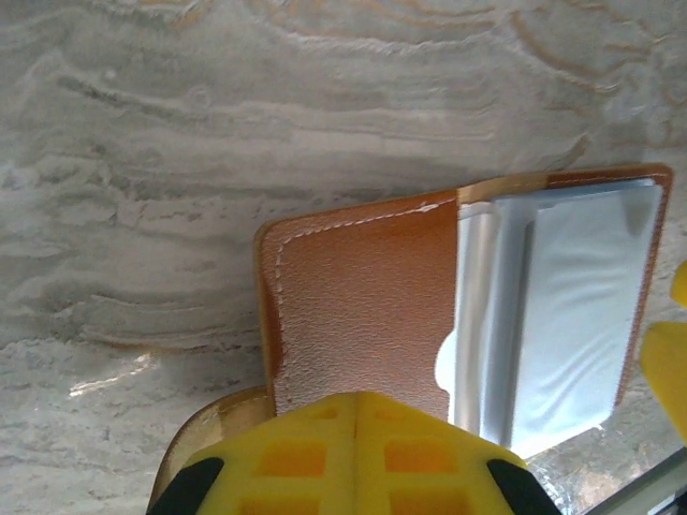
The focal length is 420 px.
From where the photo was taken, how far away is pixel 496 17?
0.370 feet

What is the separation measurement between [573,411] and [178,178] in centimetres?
15.8

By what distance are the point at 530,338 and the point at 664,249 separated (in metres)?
0.09

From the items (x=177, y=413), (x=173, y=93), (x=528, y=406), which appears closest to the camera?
(x=173, y=93)

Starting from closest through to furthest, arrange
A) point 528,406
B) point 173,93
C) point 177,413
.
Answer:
point 173,93 → point 177,413 → point 528,406

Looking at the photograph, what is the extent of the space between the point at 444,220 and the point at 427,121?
0.091ft

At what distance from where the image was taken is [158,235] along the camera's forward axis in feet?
0.31

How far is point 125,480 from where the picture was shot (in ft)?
0.36

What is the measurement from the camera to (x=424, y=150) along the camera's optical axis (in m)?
0.12

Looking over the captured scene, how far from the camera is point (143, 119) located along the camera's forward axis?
0.285 ft

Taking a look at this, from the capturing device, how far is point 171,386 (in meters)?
0.11

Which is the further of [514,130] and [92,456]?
[514,130]

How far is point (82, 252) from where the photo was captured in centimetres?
9.0

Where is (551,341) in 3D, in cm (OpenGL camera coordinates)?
(6.8, -2.8, -14.1)

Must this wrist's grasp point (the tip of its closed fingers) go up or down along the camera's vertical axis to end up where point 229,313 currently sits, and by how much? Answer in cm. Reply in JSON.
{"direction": "up", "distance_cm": 2.1}

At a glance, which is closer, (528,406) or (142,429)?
(142,429)

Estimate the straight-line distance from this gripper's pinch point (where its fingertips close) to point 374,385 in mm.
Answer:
20

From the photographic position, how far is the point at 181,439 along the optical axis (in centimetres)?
10.7

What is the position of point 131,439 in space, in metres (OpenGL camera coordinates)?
(-0.056, -0.046, -0.107)

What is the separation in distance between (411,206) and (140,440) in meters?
0.09

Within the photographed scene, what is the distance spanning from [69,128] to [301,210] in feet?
0.17

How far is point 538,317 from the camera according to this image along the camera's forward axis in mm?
136

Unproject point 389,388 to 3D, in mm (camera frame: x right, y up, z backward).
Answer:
(11, -36, -116)

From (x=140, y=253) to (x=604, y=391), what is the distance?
17.0 centimetres

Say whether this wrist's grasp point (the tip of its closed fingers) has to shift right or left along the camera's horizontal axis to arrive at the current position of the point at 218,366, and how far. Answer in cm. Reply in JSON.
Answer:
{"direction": "left", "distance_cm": 3.6}

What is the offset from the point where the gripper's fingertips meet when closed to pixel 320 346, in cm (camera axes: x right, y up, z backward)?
(-0.8, 1.4, -0.6)

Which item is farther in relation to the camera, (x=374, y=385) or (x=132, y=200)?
(x=374, y=385)
